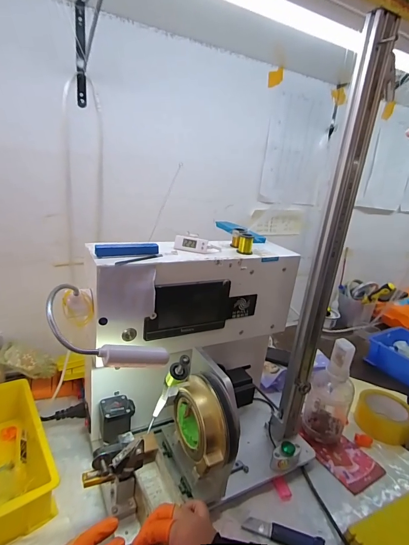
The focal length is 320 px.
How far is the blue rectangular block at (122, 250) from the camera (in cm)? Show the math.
Edges: (94, 251), (158, 248)
True size ≈ 9.0 cm
Apparent size = √((158 − 94)² + (251 − 248)²) = 64 px
Depth = focal length × true size / apparent size = 320 × 9.0 / 64 = 45.0 cm
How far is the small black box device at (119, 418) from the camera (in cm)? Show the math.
Edges: (115, 394), (115, 441)
True size ≈ 7.3 cm
Apparent size = 441 − 394 = 47 px
Depth = focal length × true size / apparent size = 320 × 7.3 / 47 = 49.7 cm
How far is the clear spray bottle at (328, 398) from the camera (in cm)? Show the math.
Edges: (345, 338), (317, 442)
True size ≈ 20.1 cm
Apparent size = √((345 − 317)² + (442 − 338)²) = 108 px
Depth = focal length × true size / apparent size = 320 × 20.1 / 108 = 59.6 cm
